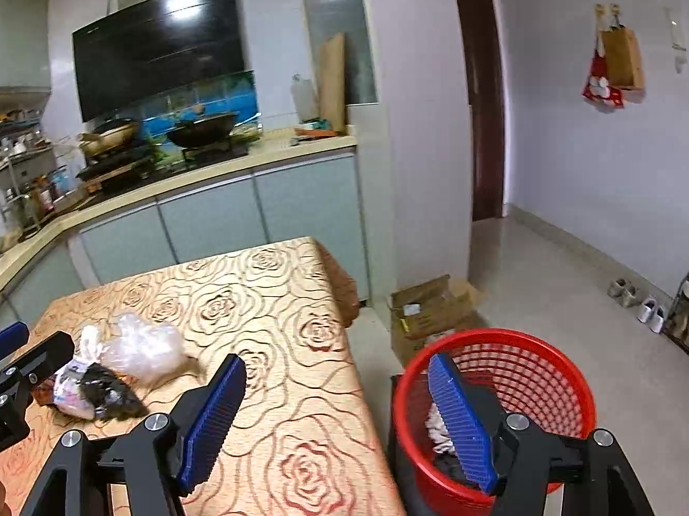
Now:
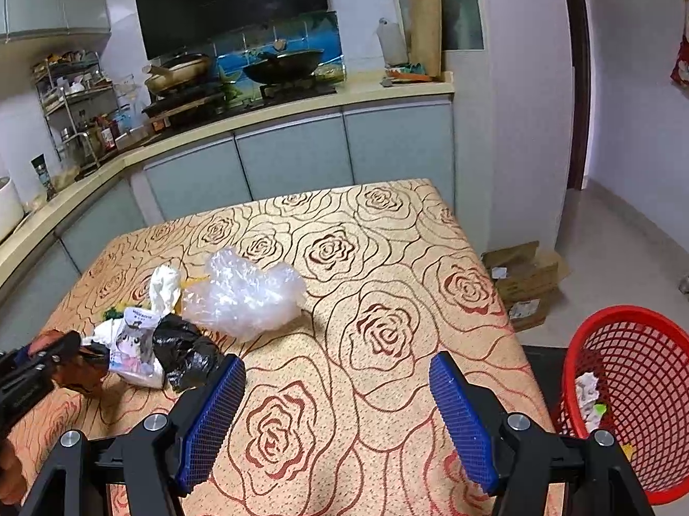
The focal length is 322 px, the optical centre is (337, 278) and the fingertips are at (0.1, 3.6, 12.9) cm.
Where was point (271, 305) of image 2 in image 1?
[163, 354]
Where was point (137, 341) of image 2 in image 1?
[76, 381]
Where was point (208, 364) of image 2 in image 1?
[121, 399]
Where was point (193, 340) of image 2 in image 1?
[111, 382]
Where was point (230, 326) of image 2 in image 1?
[135, 371]
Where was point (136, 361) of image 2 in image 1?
[76, 397]
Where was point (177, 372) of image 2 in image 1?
[102, 406]
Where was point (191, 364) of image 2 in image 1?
[110, 400]
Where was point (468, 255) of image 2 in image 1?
[325, 304]
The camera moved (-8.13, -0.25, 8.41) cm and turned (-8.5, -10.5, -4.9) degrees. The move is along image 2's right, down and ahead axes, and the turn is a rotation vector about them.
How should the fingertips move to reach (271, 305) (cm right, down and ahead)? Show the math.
Match in image 1: (163, 354)
Lens distortion: too large to triangulate
Estimated depth ≈ 25.8 cm
Right of the camera = (x - centre x) · depth / focal length = (271 - 337) · 25.8 / 322 = -5.3 cm
Down from the camera = (y - centre y) · depth / focal length = (305 - 278) · 25.8 / 322 = 2.2 cm
From the fingertips = (right, down, depth) - fingertips = (-5.3, 2.2, 25.8) - (0.1, 3.6, 12.9) = (-5.4, -1.4, 12.9) cm
Would the fingertips close on that exact spot? no
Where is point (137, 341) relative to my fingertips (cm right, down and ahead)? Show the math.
Match in image 1: (76, 381)
Lens distortion: too large to triangulate
Estimated depth ≈ 22.9 cm
Right of the camera ≈ -16.9 cm
Down from the camera ≈ 5.3 cm
From the fingertips = (right, down, depth) - fingertips = (-16.9, 5.3, 22.9) - (0.1, 3.6, 12.9) = (-17.0, 1.7, 10.0) cm
Would the fingertips close on that exact spot? no
